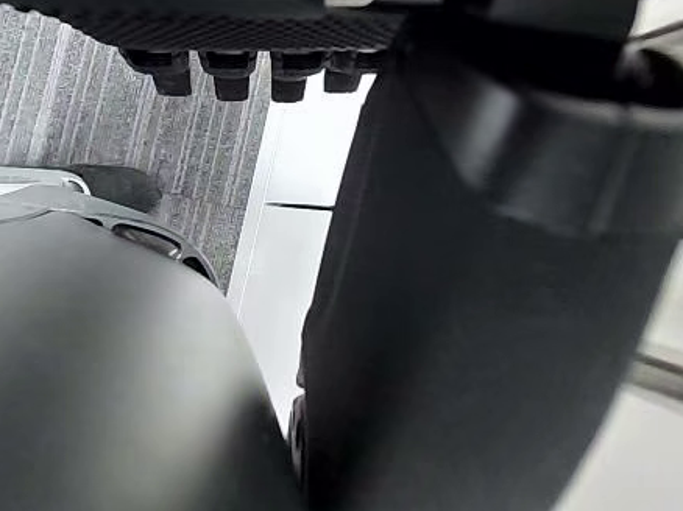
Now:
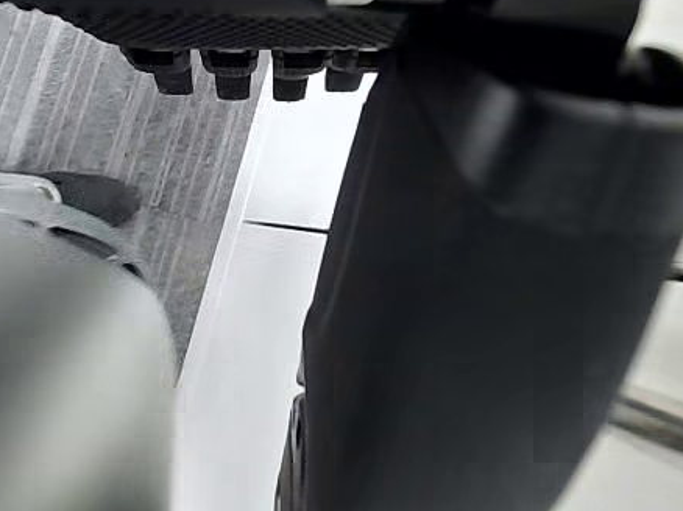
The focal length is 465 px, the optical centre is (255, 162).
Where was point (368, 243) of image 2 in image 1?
on the gripper
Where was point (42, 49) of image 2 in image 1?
[55, 43]
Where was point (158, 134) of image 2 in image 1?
[175, 121]
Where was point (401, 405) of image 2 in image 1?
on the gripper
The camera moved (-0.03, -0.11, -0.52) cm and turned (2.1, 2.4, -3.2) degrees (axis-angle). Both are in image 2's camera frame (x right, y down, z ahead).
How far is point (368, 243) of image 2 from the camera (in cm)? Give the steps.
In image 1: it moves with the camera, so can't triangulate
Estimated depth: about 6.0 cm
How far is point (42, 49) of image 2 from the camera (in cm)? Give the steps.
In image 1: (55, 43)
Lens distortion: small
Corrected for the turn = (55, 43) rotated by (-2.1, -2.4, 3.2) degrees = (40, 47)
Shift in x = 40 - 42 = -2 px, too small to triangulate
Estimated depth: about 59.8 cm
